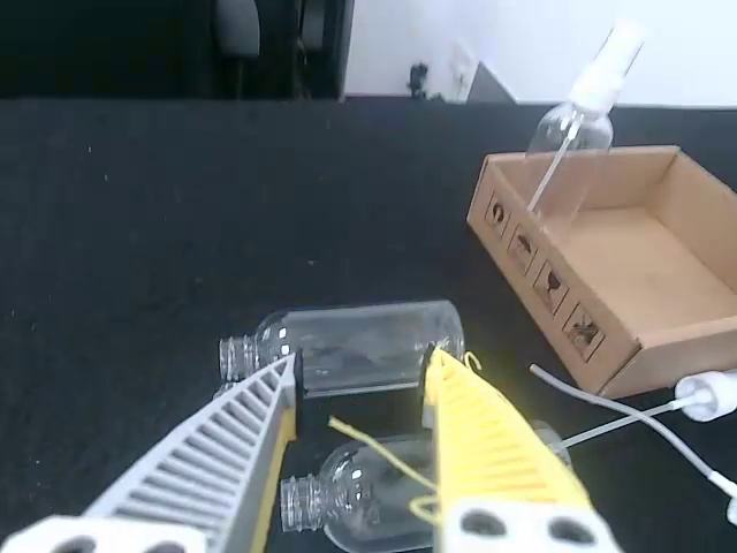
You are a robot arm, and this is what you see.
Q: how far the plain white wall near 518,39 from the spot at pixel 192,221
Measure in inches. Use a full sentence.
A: The segment joining the plain white wall near 518,39 and the spot at pixel 192,221 has a length of 50.8 in.
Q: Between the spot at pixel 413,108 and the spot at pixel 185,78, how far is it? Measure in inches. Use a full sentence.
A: Taking depth into account, the spot at pixel 185,78 and the spot at pixel 413,108 are 16.5 in apart.
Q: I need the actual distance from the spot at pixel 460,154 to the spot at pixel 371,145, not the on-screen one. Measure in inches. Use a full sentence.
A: The distance of the spot at pixel 460,154 from the spot at pixel 371,145 is about 3.0 in.
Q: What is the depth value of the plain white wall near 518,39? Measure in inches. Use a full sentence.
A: The depth of the plain white wall near 518,39 is 54.0 in.
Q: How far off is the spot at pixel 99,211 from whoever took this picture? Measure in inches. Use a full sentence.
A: The distance between the camera and the spot at pixel 99,211 comes out to 13.2 in.
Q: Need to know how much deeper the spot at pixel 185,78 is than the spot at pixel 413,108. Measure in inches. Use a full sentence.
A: The distance from the camera to the spot at pixel 185,78 exceeds that to the spot at pixel 413,108 by 10.6 in.
